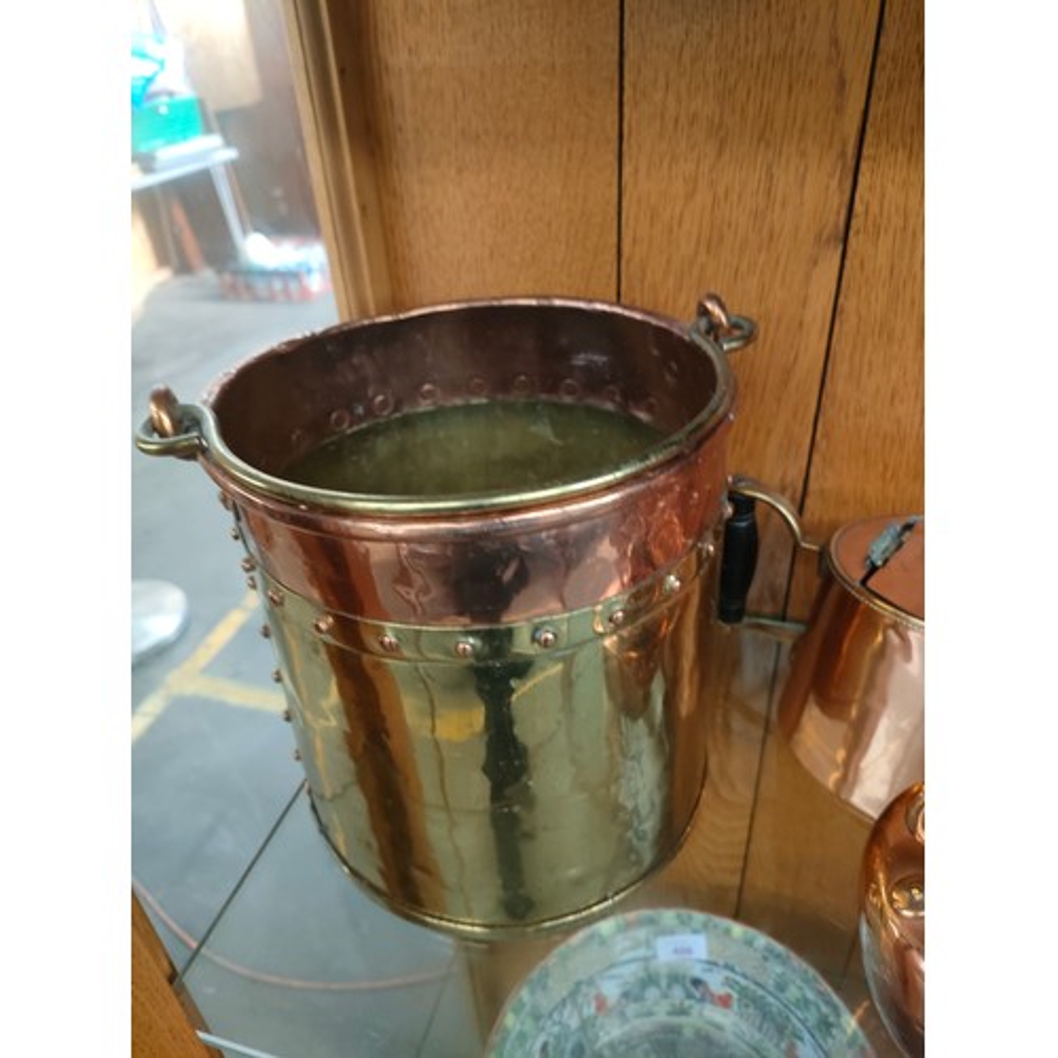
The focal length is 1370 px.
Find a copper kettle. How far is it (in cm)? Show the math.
Location: (858, 657)
Endpoints: (849, 525), (870, 817)
Size in the image = √((870 − 849)² + (817 − 525)²) = 293 px
Actual size ≈ 18.1 cm
Distance = focal length × actual size / size in the image = 1370 × 18.1 / 293 = 84.6 cm
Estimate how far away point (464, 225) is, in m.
0.926
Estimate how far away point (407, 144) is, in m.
0.910
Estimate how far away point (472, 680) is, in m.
0.705
